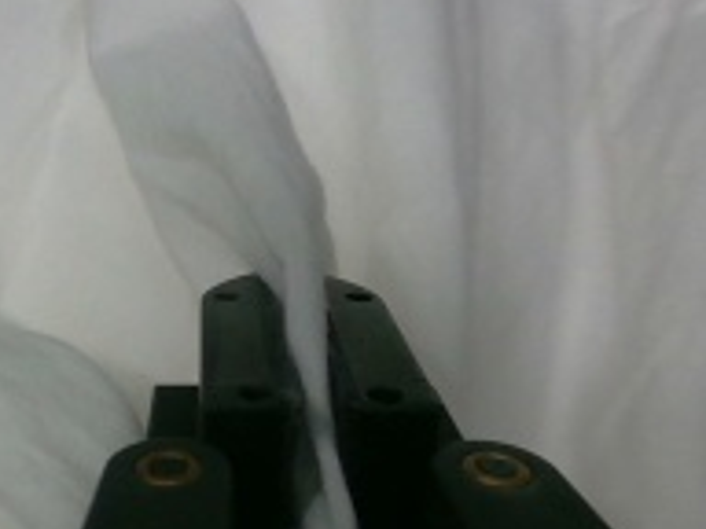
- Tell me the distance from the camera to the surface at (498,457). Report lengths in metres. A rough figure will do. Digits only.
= 0.08
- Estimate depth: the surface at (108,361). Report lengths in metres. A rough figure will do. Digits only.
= 0.16
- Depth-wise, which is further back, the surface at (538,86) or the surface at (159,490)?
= surface at (538,86)
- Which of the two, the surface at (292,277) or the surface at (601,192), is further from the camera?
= surface at (601,192)
